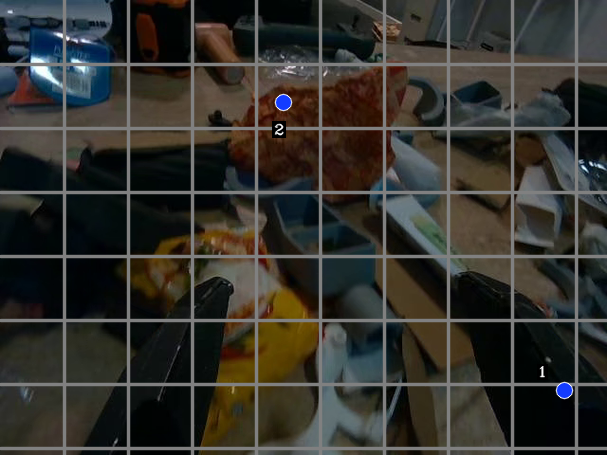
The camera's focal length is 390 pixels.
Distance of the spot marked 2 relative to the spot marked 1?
approx. 0.333 metres
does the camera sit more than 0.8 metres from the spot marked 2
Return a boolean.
false
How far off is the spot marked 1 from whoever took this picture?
approx. 0.064 metres
